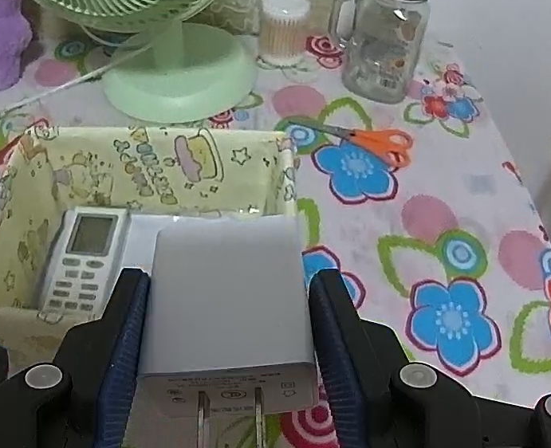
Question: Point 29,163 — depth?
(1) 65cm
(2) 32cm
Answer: 2

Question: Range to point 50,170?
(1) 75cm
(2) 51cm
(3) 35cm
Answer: 3

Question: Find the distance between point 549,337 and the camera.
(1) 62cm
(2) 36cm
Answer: 2

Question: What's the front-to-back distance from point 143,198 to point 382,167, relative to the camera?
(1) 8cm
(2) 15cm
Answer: 1

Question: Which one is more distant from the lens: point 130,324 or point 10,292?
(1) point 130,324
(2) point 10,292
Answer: 2

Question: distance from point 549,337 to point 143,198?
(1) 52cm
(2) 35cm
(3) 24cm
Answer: 2

